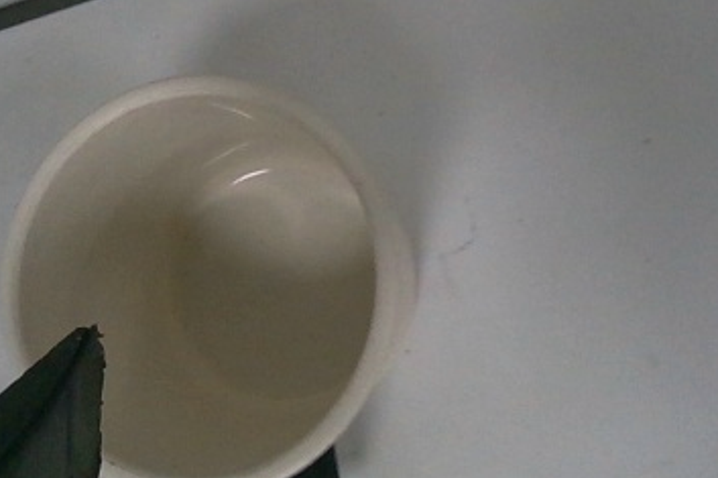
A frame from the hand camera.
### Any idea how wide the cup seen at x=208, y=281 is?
roughly 0.092 meters

